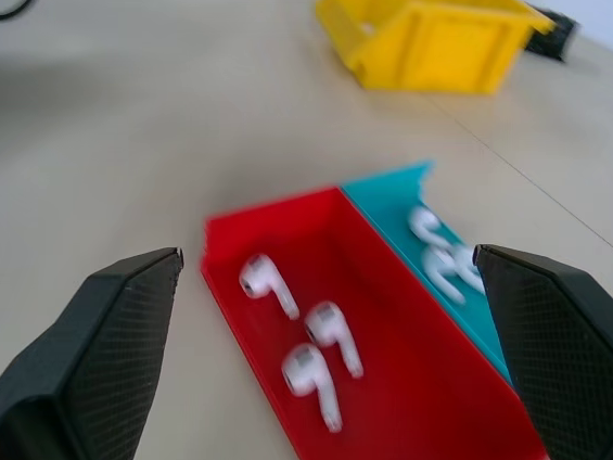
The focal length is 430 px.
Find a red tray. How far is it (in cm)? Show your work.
Position in the image: (425, 372)
Endpoints: (271, 403), (443, 312)
Apparent span = sqrt((443 - 271)**2 + (403 - 312)**2) = 195 px
Actual span ~ 9.5 cm
Distance = focal length * actual span / apparent span = 430 * 9.5 / 195 = 20.9 cm
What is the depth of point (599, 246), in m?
0.32
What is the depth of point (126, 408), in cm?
7.1
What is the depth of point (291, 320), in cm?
23.7
